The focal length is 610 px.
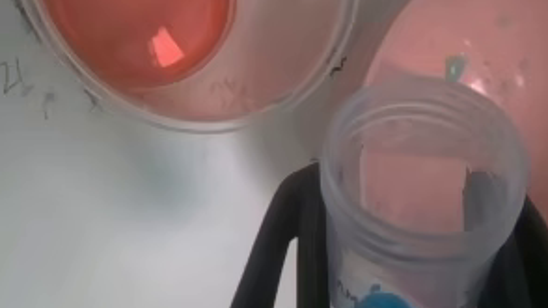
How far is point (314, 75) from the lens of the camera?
27.3cm

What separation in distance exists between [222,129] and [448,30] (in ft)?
0.361

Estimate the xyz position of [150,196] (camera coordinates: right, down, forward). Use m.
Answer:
(-0.050, 0.018, 0.258)

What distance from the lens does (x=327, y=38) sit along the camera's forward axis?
27.2cm

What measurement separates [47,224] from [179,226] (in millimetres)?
51

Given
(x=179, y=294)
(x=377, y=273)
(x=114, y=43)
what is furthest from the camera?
(x=179, y=294)

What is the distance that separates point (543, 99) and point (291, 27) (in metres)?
0.127

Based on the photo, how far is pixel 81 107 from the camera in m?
0.244

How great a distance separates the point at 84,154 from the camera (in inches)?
9.73

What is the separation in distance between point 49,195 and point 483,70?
0.657ft

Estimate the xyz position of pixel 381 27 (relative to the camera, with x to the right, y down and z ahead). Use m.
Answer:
(0.039, -0.045, 0.221)

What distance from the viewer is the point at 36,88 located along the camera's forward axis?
0.781ft

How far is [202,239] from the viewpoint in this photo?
0.881 feet

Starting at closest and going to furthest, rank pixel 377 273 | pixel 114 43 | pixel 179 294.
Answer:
pixel 377 273
pixel 114 43
pixel 179 294

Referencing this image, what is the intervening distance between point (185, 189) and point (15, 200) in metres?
0.064

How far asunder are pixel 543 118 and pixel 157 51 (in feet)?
0.598

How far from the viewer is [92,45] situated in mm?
240

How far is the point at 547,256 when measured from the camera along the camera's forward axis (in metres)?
0.092

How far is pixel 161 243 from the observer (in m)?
0.262

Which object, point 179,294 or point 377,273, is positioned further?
point 179,294

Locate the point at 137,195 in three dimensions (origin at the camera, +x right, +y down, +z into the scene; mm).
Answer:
(-55, 17, 256)

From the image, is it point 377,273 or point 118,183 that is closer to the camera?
point 377,273
